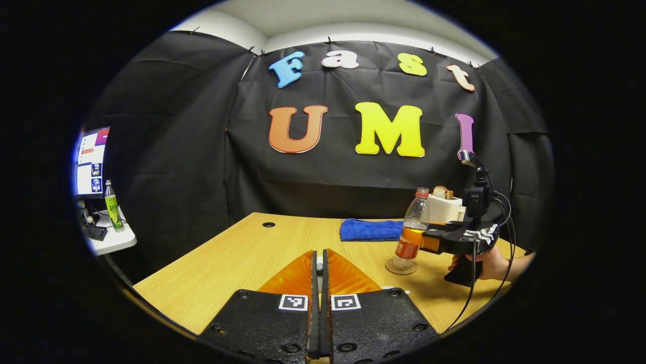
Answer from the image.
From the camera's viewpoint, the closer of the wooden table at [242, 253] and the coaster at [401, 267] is the coaster.
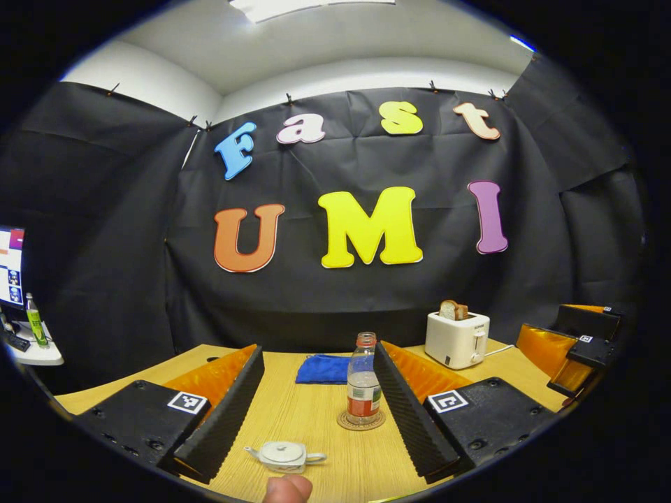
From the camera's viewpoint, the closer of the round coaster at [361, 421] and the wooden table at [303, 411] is the round coaster.
